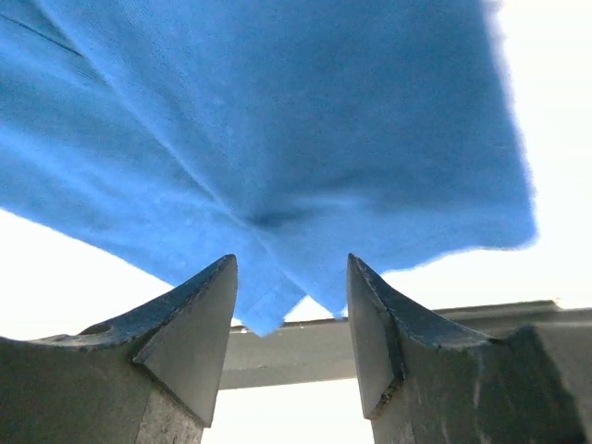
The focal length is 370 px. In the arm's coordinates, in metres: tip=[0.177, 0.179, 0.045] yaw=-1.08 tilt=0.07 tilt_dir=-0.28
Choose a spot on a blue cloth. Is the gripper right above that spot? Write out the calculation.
Blue cloth: pixel (290, 136)
Where the gripper would land: (289, 204)
Offset right in the image ≈ 0.002 m
Offset up in the image ≈ 0.036 m
Image right, in the arm's axes = (cos(yaw), sin(yaw)) = (cos(-1.08), sin(-1.08)) = (0.471, -0.882)
Image up, in the arm's axes = (-sin(yaw), cos(yaw)) = (0.882, 0.471)
Move = offset right × image right + offset up × image up = 0.002 × (0.471, -0.882) + 0.036 × (0.882, 0.471) = (0.033, 0.015) m
Target = tip + move = (0.177, 0.179) + (0.033, 0.015) = (0.210, 0.194) m
Length of the move = √(0.033² + 0.015²) = 0.036 m
Lined up (within 0.02 m)? 0.036 ≥ 0.02, so no
